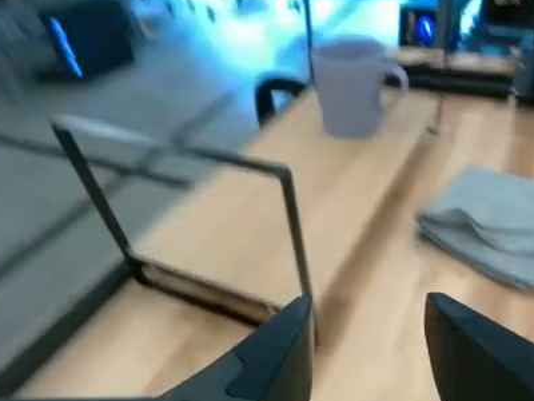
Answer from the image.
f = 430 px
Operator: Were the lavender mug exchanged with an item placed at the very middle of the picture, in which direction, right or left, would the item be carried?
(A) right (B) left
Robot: (A)
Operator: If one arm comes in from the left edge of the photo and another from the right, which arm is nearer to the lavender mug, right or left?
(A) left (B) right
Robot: (B)
